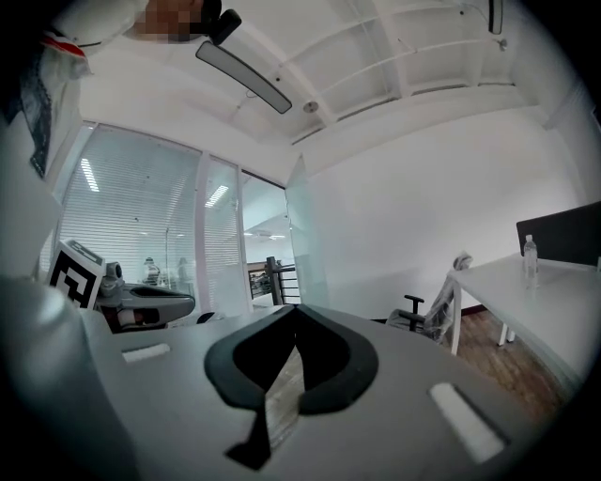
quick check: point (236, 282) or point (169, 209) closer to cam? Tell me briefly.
Going with point (169, 209).
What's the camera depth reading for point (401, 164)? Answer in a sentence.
It's about 1.41 m away.
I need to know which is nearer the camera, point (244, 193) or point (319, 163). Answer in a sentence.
Point (244, 193) is closer.
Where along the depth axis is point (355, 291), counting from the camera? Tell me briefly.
Estimated at 1.72 m.
